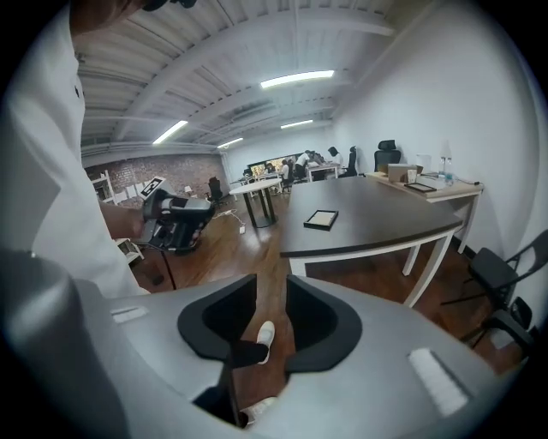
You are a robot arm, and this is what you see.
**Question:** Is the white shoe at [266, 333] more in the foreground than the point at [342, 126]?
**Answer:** yes

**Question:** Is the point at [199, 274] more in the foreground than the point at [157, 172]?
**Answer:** yes

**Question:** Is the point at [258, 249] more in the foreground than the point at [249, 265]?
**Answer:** no

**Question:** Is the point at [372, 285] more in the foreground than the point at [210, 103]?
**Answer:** yes

